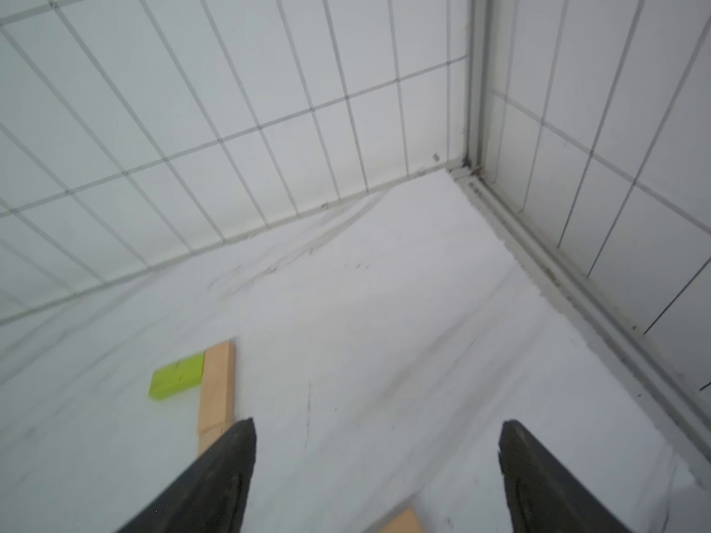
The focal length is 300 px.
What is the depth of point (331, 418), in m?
0.284
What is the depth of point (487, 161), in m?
0.497
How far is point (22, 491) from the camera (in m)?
0.298
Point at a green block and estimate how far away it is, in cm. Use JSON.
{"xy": [178, 376], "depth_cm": 33.0}
